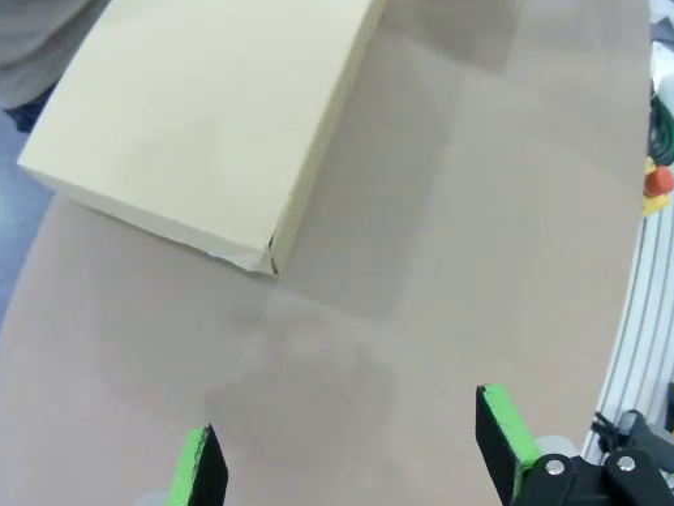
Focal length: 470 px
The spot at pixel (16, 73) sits 48.1 centimetres from the camera.
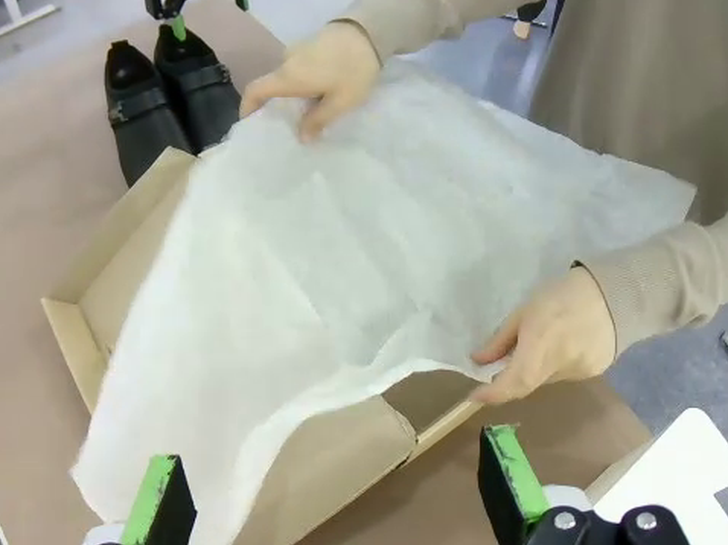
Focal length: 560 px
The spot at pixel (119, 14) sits 196.1 centimetres from the camera.
